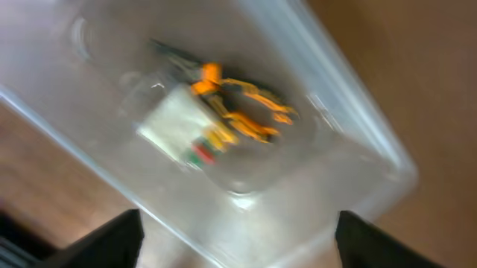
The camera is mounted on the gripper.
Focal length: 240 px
What's the straight-line gap from fingertip to the container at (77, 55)?
A. 58.1 cm B. 16.5 cm C. 38.2 cm D. 25.1 cm
-> D
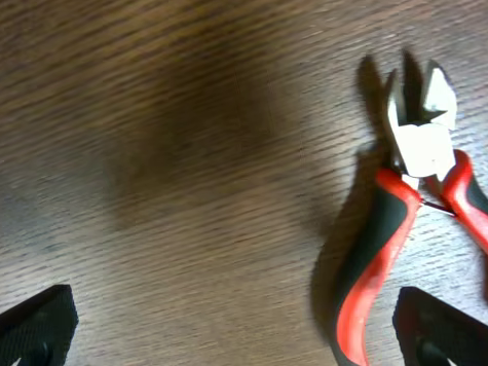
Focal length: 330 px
What's the straight-line gap from fingertip to the red pliers?
A. 14.4 cm B. 6.7 cm C. 9.8 cm
-> B
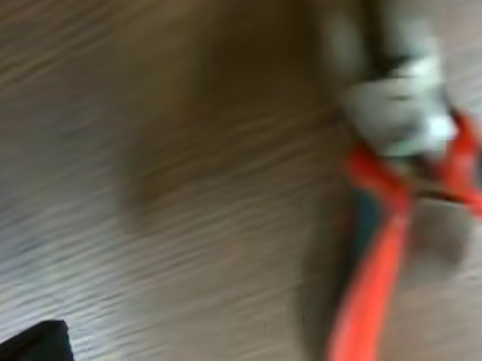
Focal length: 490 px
What's the straight-line gap from fingertip to the red pliers?
A. 2.6 cm B. 1.4 cm C. 0.8 cm D. 4.7 cm
-> D
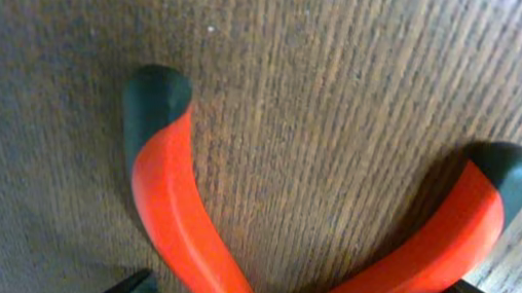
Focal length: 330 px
What's the straight-line gap from fingertip to the red pliers?
A. 2.1 cm B. 4.5 cm
-> B
